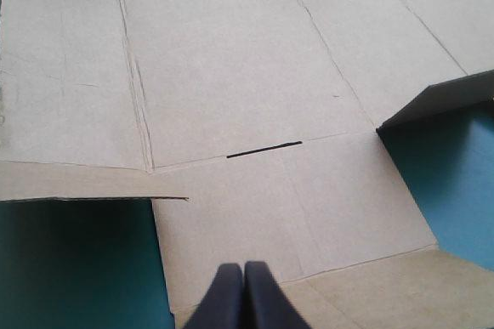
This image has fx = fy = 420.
Question: Looking down the gripper's axis, how far ahead of the tips is the box at (243,85)?
Answer: approx. 261 mm

